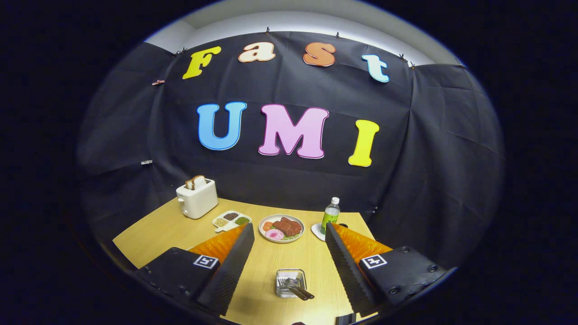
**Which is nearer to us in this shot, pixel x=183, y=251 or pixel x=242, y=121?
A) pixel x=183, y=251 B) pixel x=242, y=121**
A

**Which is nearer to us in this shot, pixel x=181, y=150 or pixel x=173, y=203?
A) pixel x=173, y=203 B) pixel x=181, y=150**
A

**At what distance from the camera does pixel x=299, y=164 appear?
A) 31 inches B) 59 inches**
A

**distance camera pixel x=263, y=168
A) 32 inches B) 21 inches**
A

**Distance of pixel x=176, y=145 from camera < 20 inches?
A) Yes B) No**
B

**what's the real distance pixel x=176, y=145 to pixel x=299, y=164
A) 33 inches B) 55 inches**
A

